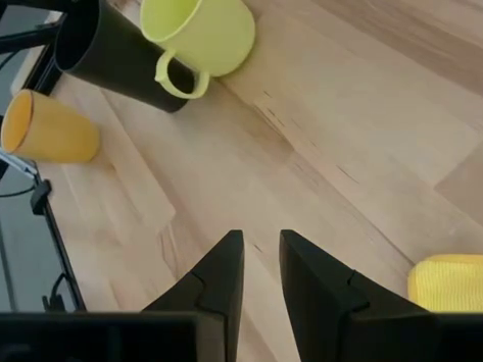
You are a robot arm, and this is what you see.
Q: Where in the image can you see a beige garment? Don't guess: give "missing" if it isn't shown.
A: missing
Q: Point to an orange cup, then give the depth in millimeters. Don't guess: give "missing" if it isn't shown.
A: [48, 126], 418 mm
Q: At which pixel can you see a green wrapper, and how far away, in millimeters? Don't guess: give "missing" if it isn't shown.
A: missing
